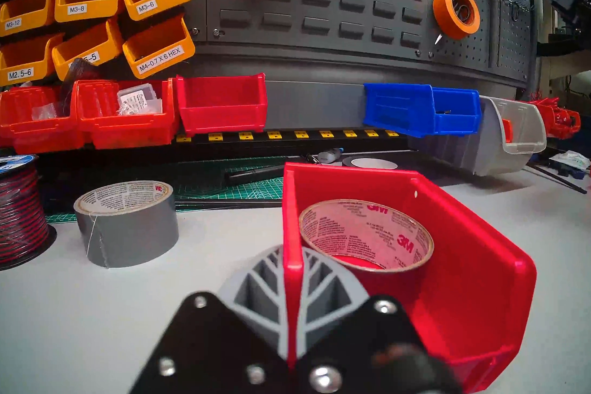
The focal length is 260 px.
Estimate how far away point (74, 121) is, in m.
0.23
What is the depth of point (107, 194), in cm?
24.9
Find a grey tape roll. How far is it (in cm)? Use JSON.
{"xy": [127, 220], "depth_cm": 19.6}
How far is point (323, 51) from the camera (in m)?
0.48
